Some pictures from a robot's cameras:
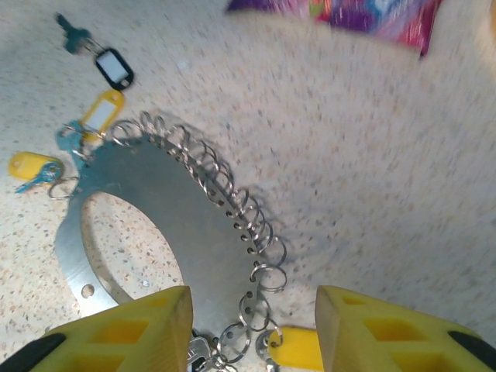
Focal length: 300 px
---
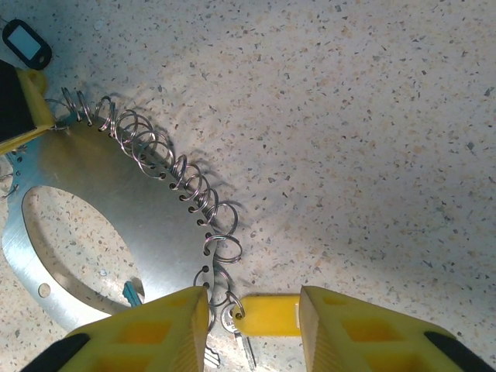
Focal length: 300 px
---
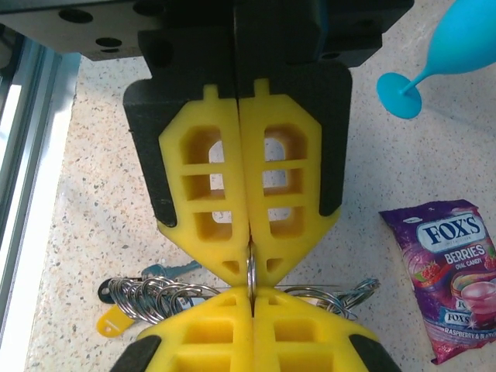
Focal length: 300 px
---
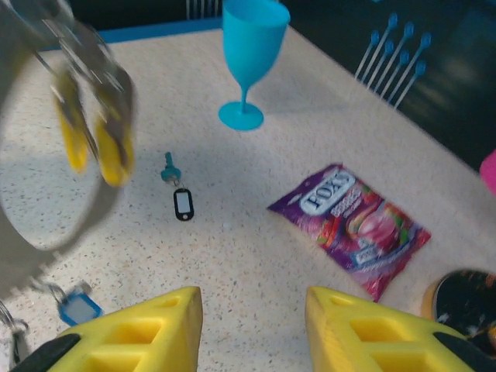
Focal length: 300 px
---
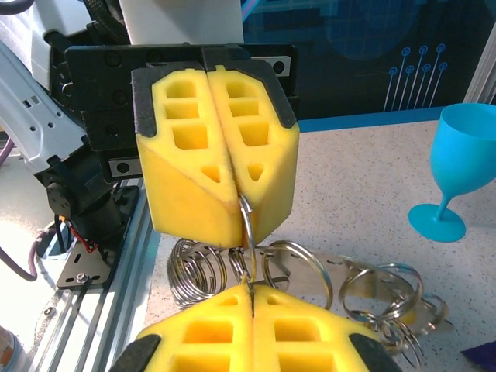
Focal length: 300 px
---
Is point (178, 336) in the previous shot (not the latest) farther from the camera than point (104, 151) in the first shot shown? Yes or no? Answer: no
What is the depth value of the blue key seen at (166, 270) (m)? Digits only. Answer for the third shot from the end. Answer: 0.273
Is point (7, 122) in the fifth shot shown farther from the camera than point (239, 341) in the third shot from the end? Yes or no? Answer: yes
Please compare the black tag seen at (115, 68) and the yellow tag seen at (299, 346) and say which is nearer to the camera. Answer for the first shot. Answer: yellow tag
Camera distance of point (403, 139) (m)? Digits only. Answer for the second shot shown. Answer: 0.171
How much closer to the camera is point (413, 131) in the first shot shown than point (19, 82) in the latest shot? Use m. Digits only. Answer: 0.102
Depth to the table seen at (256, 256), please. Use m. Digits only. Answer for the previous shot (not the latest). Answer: 0.347
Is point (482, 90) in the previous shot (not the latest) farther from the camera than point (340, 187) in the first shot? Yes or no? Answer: yes
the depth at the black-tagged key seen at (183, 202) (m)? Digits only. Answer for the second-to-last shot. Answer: 0.376
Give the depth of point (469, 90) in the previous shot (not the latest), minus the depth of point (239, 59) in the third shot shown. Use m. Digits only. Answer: 0.403
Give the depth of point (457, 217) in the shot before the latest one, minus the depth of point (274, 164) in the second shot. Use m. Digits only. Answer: 0.250
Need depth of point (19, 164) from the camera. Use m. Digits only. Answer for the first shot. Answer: 0.244
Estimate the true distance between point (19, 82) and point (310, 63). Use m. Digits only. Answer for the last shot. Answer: 0.513
